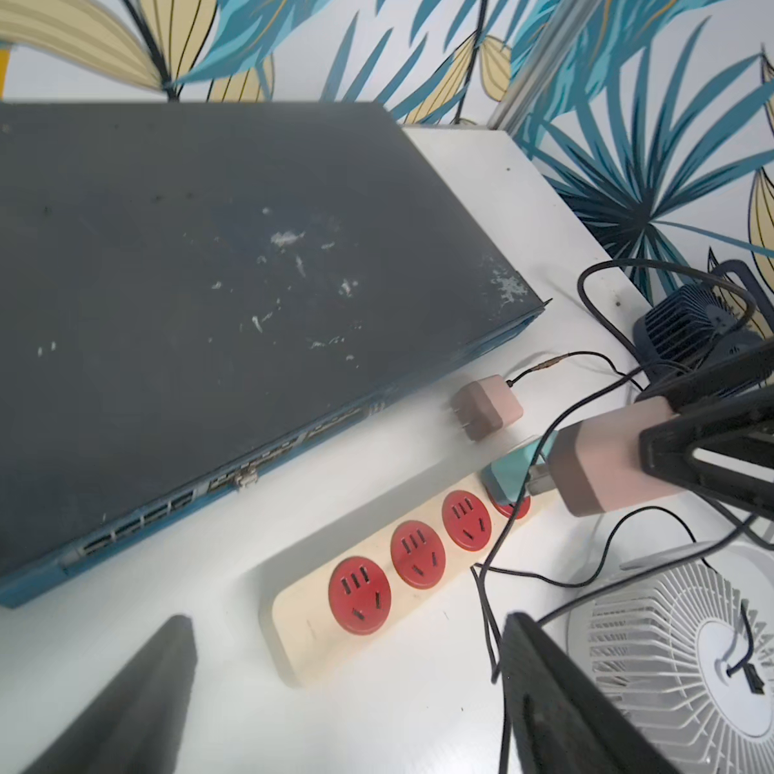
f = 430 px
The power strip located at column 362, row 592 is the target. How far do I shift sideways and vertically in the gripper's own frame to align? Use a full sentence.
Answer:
To line the gripper up with the power strip located at column 362, row 592 in its own frame, it should move 0.9 cm right and 11.4 cm down.
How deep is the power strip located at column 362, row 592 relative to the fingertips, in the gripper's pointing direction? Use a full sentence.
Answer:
Moving straight along its axis, the tool tip reaches the level of the power strip located at column 362, row 592 after 10.2 cm.
